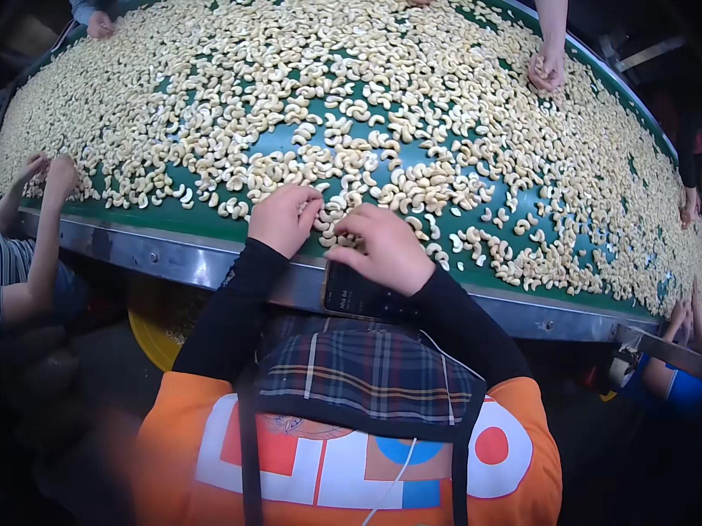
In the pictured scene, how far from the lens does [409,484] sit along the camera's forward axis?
14.9 centimetres

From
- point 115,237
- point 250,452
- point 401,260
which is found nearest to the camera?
point 250,452

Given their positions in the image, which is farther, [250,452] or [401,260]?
[401,260]

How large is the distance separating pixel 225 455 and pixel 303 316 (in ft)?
0.83

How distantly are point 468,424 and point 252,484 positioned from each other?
0.16 meters

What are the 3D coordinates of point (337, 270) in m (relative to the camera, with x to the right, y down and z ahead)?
(-0.018, 0.010, 0.345)

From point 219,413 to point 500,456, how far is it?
0.22m

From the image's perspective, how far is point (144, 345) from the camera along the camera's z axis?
710mm

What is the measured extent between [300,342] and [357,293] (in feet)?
0.46

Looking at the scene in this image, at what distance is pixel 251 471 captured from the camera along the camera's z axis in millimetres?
120

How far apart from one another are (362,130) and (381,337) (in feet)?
0.96

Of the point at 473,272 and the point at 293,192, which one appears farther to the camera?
the point at 473,272

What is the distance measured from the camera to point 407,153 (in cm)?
37.4

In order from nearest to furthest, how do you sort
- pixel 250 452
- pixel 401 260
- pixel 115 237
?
pixel 250 452
pixel 401 260
pixel 115 237

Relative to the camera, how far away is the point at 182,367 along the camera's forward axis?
10.71 inches

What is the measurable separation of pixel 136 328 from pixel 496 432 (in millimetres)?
1018

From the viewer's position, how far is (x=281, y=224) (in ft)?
0.99

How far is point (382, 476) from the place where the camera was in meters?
0.15

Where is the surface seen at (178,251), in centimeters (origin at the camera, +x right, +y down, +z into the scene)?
(-25.7, -1.9, 34.6)

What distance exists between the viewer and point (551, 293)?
1.303 feet

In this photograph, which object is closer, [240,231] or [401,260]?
[401,260]

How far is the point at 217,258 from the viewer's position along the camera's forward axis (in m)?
0.35

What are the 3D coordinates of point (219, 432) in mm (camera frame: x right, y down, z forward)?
(-89, 116, 142)
